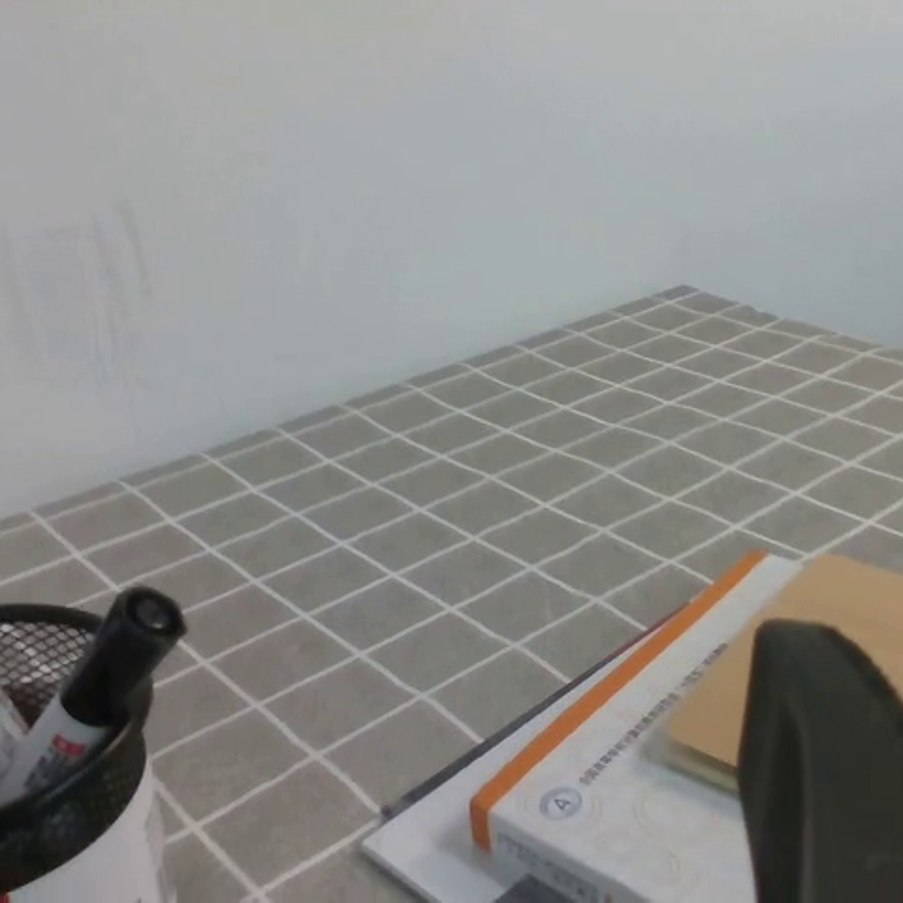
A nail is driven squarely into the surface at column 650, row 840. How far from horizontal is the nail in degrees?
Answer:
90
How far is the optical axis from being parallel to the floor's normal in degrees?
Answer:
64
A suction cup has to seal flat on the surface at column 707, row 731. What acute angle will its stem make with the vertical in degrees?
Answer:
5
